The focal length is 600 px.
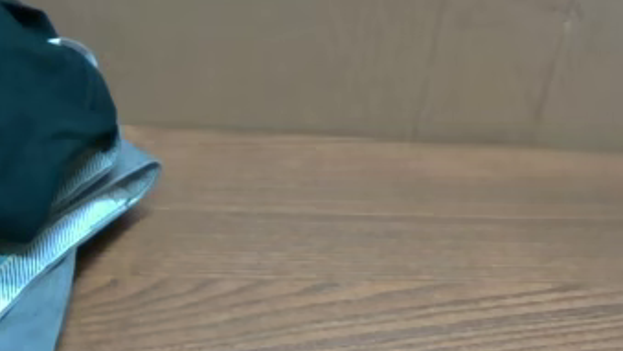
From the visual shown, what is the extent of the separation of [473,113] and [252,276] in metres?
0.36

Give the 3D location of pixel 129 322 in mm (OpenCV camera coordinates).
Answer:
(-108, 87, 349)

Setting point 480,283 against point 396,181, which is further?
point 396,181

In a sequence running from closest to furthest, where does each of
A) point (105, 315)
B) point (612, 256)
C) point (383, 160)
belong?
point (105, 315)
point (612, 256)
point (383, 160)

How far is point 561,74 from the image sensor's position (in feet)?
2.15

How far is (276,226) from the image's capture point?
1.523 feet

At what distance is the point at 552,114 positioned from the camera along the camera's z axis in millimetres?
676

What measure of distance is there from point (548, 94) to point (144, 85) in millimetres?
433

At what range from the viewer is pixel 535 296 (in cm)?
42.0

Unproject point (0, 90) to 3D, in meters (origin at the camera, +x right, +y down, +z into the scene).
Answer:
(-0.174, -0.047, 0.337)

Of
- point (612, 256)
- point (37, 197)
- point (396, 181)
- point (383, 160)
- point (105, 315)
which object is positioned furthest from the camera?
point (383, 160)

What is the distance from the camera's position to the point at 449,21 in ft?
1.98

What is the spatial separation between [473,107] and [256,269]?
35.4 centimetres

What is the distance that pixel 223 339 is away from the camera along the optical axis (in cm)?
34.6

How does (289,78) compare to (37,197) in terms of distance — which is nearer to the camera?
(37,197)

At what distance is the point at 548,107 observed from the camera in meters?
0.67

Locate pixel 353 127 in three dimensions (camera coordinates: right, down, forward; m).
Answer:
(0.045, -0.051, 0.646)

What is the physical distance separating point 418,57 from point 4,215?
1.441 ft

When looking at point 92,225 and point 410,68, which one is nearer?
point 92,225

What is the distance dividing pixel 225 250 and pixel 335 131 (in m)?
0.25

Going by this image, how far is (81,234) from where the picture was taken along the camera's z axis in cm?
36.4

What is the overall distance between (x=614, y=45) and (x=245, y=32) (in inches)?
15.63

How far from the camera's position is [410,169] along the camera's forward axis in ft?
1.93
